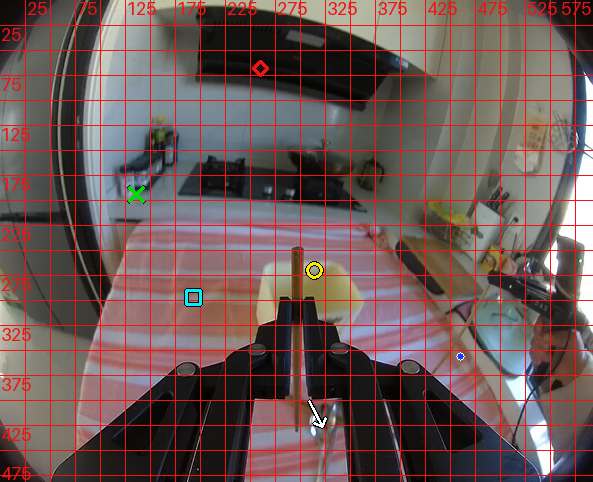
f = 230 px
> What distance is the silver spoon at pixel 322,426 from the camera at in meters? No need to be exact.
~0.27 metres
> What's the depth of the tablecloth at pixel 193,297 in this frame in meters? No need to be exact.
~0.45 metres
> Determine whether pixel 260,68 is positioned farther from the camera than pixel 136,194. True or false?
true
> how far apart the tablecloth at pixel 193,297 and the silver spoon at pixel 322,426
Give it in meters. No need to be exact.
~0.36 metres
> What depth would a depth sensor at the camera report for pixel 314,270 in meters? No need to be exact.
~0.45 metres
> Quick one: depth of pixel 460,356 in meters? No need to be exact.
~0.42 metres
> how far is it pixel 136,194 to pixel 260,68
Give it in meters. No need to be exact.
~0.75 metres
